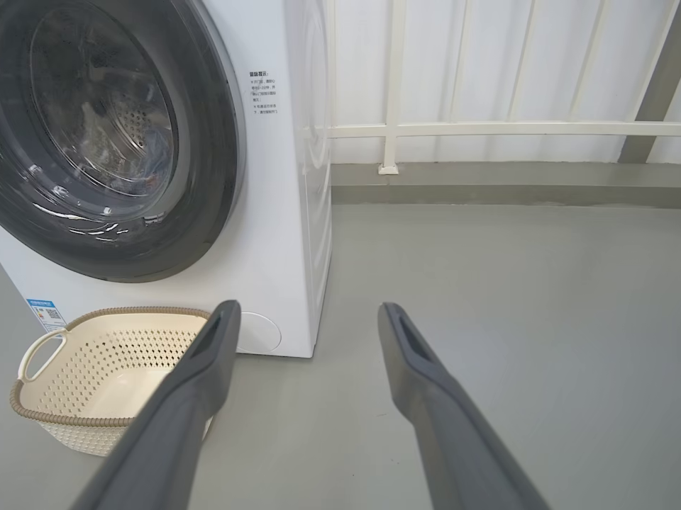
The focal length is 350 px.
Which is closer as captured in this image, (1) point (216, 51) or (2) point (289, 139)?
(1) point (216, 51)

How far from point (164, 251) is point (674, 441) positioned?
0.757 metres

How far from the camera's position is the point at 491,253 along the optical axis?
37.76 inches

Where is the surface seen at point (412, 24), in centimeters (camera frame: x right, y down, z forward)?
(21.8, -70.1, 107.2)

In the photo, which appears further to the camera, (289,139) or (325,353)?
(325,353)

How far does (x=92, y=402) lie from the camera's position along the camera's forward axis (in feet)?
1.809

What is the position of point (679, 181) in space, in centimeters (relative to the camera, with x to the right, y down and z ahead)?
(105.5, -22.9, 116.3)

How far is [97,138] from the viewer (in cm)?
52.2

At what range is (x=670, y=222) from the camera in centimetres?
108.8

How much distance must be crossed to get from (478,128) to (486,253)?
493mm

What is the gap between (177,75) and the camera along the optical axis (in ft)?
1.154

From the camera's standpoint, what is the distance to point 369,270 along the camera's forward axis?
899 millimetres

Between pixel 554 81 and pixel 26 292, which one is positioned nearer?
pixel 26 292

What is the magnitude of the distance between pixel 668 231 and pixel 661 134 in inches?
11.53

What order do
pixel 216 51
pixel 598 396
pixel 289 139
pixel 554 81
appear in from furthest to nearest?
pixel 554 81 → pixel 598 396 → pixel 289 139 → pixel 216 51

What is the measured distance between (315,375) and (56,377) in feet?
1.383

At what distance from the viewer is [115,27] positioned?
0.364 m

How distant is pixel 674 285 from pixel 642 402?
0.405m

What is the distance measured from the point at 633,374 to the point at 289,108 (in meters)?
0.692

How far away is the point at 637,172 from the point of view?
1.237 metres

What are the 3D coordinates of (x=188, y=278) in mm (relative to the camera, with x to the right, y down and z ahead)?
(-246, 38, 539)

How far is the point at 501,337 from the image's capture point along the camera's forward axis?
692mm

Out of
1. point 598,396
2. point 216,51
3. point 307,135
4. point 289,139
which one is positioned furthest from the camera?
point 598,396
